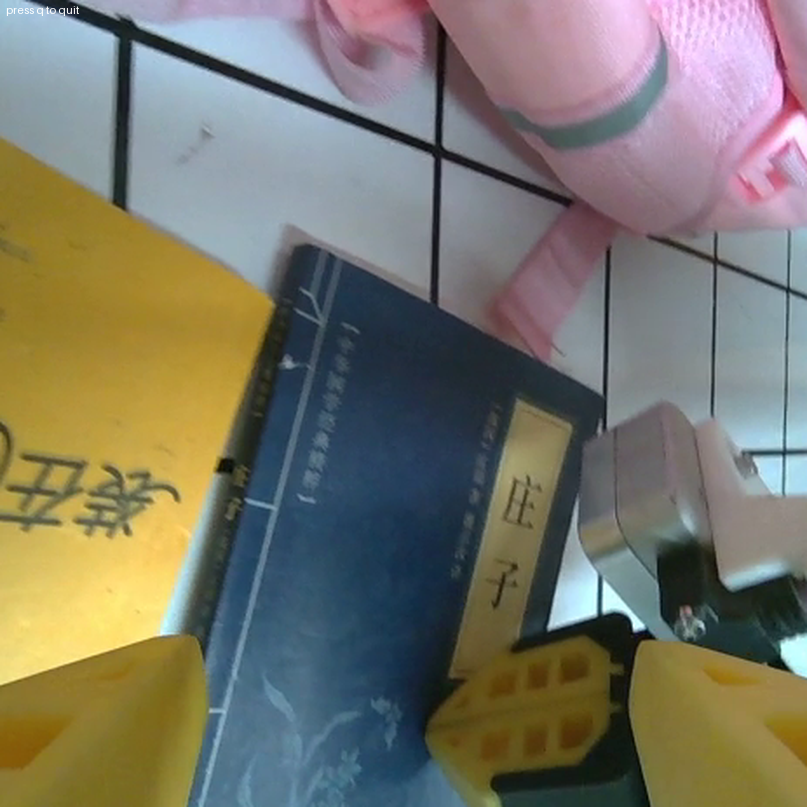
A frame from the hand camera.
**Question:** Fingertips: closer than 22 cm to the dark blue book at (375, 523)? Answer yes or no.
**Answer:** yes

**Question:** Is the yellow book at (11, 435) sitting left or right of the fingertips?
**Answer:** Easy: left.

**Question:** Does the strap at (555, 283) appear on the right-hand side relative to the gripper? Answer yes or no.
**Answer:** yes

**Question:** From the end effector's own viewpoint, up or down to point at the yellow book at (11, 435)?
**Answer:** The answer is up.

